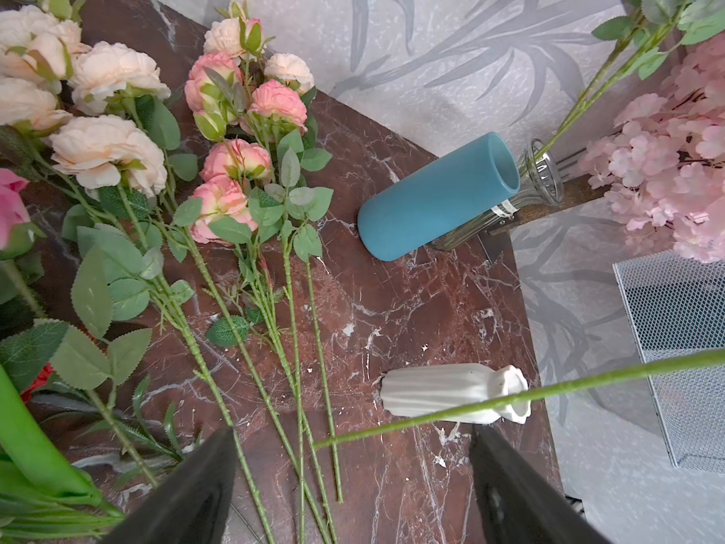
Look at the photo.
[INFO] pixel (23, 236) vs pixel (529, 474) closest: pixel (529, 474)
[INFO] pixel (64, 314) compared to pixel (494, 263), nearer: pixel (64, 314)
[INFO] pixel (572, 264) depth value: 789 mm
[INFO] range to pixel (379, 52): 485 mm
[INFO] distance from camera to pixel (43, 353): 186 mm
